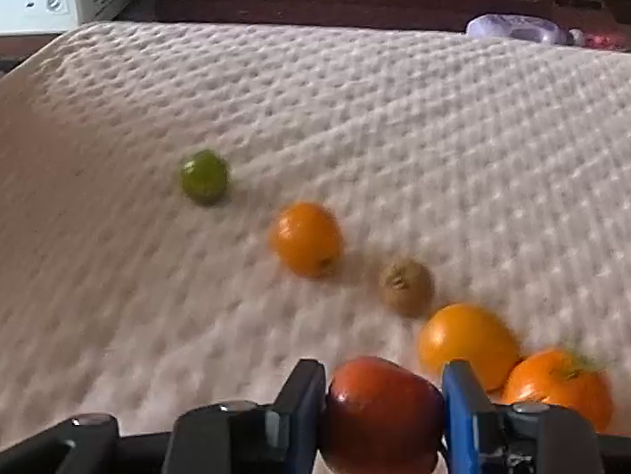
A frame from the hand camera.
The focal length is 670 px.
Input: Suppose a straight sweep across the picture passes the green lime and then the dark red round apple. Does it end on the left or right side?
Output: right
Input: To carry something from the green lime over to the dark red round apple, which direction in the camera image does the arm travel, left or right?
Output: right
Input: If this scene were split into depth-ordered layers for compositing, would the layer for the green lime sit below the layer for the dark red round apple?
Output: yes
Input: With only the camera's flash as light, would the green lime receive less flash light than the dark red round apple?
Output: yes
